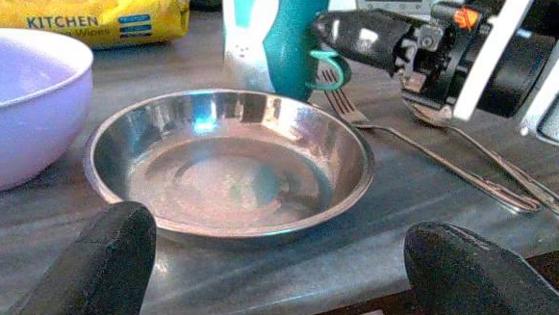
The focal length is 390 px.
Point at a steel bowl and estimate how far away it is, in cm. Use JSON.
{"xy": [233, 158], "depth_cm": 25.1}
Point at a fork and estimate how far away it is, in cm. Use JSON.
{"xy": [438, 158], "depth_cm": 26.5}
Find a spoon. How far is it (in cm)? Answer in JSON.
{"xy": [515, 170], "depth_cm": 25.9}
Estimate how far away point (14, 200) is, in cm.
20.6
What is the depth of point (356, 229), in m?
0.21
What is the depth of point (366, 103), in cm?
34.3
